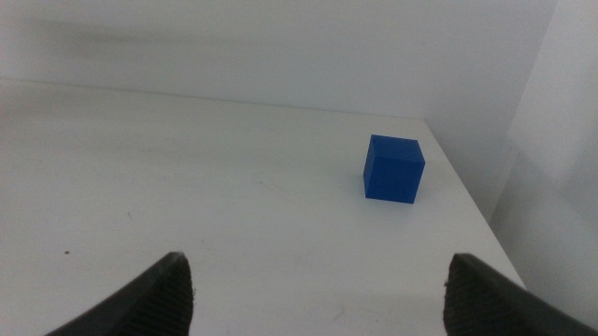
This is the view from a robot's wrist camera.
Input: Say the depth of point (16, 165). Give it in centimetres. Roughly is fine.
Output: about 43 centimetres
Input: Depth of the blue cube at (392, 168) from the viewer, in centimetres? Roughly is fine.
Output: about 43 centimetres
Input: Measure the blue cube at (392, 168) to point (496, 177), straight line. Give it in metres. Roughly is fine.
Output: about 0.36 metres
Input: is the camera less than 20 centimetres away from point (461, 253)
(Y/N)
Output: N
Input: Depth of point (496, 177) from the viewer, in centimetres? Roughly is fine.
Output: about 71 centimetres
